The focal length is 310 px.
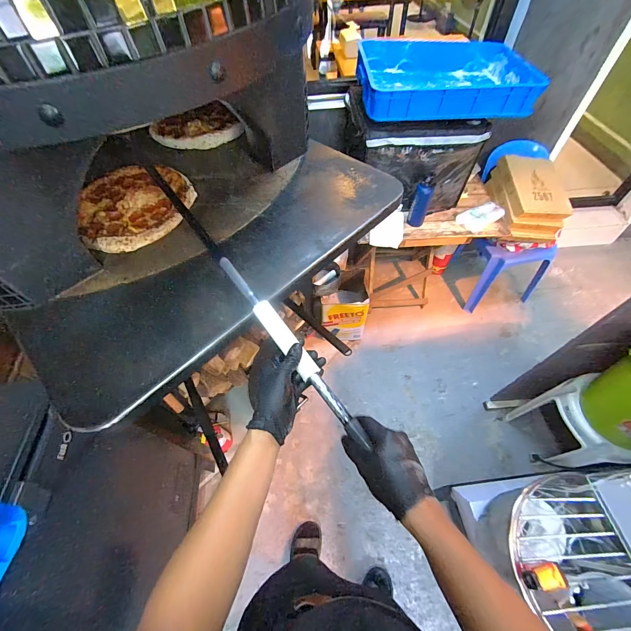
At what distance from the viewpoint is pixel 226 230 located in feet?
2.172

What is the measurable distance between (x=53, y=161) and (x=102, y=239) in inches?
7.29

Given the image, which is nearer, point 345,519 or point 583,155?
point 345,519

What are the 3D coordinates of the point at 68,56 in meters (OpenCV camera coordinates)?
(-0.226, -0.236, 0.280)

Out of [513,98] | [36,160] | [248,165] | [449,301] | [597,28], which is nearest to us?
[36,160]

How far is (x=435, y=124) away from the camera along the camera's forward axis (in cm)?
111.4

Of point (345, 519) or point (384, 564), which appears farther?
point (345, 519)

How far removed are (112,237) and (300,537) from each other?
4.166 feet

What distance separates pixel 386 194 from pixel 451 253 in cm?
143.5

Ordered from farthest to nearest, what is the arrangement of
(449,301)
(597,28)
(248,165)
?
1. (449,301)
2. (597,28)
3. (248,165)

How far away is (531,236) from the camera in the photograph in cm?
150.2

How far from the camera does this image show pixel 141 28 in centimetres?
29.4

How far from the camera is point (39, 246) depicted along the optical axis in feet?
1.673

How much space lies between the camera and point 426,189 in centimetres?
121.4

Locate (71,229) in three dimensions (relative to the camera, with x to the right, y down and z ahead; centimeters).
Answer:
(-43.1, -15.2, 54.2)

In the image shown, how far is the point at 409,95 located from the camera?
101.7 cm

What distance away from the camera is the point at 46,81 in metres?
0.286

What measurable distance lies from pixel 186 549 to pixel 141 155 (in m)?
0.889

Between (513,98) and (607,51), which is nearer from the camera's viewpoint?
(513,98)

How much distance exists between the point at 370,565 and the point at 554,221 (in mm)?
1721

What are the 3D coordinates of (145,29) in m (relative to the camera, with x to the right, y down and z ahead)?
(-0.164, -0.276, 0.296)

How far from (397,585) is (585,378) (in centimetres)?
105.6

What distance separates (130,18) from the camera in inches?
11.21
